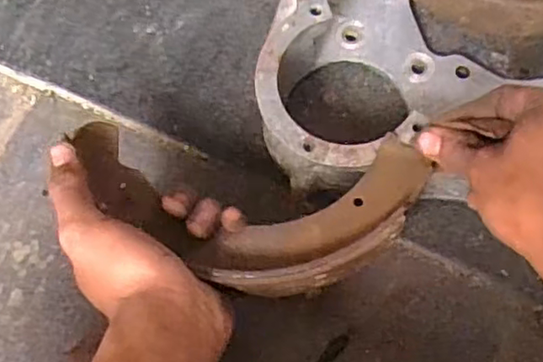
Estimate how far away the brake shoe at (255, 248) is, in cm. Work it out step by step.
Edge pixels: (77, 154), (433, 171)
Physical size across the view ≈ 21.1 cm
Size in pixels = sqrt((433 - 77)^2 + (171 - 154)^2) = 356 px
Focal length ≈ 640 px
Depth = focal length * physical size / size in pixels = 640 * 21.1 / 356 = 37.9 cm
